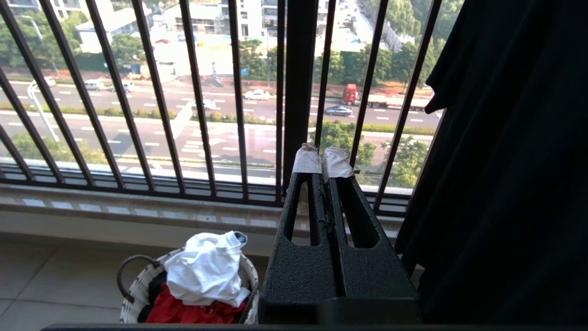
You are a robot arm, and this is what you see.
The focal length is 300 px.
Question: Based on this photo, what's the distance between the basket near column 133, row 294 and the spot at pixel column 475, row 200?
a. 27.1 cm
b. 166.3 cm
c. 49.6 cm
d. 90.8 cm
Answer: d

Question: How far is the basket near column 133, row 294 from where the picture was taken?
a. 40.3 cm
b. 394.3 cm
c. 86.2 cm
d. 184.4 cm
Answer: c

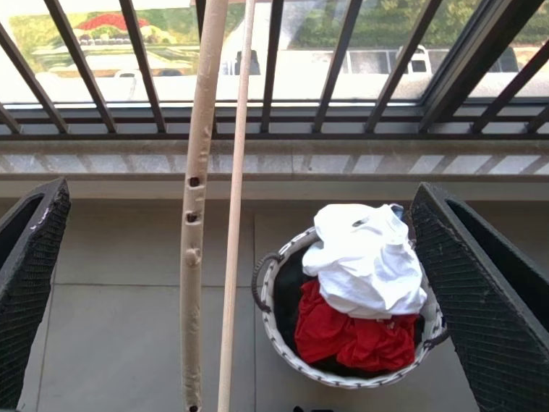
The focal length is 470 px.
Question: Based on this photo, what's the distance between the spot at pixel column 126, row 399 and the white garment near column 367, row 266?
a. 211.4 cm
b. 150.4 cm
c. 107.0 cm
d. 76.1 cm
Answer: d

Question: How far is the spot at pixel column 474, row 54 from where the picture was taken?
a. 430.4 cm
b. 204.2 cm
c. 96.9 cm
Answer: c

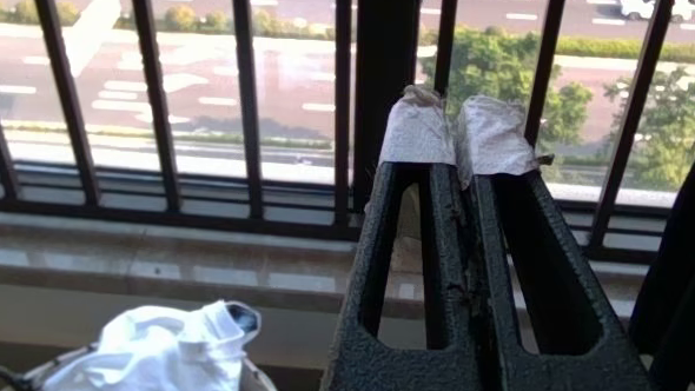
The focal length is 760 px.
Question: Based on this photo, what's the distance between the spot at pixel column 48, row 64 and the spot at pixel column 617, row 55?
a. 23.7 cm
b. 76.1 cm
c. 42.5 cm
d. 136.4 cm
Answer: b

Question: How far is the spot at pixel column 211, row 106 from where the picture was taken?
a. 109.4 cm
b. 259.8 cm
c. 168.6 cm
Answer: a

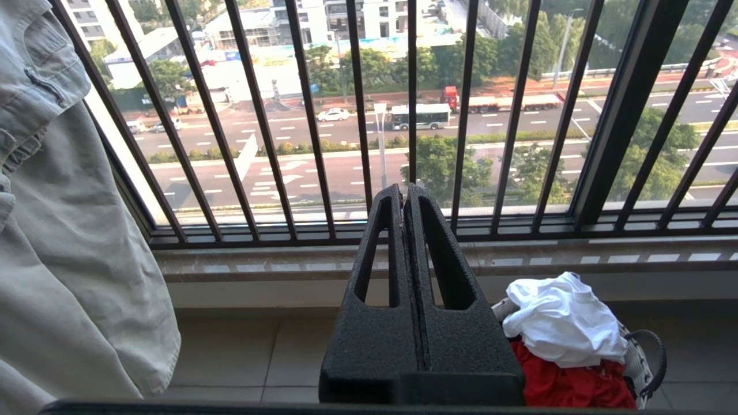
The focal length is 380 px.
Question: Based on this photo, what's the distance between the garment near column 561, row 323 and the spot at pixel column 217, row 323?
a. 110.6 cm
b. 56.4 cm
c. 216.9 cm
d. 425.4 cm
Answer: a

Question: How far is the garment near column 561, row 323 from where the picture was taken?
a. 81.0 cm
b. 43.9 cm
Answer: a

